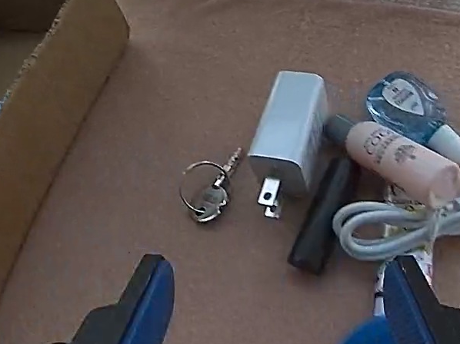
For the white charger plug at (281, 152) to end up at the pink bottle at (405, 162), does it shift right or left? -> right
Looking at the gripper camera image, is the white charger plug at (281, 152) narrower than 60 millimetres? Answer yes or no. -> yes
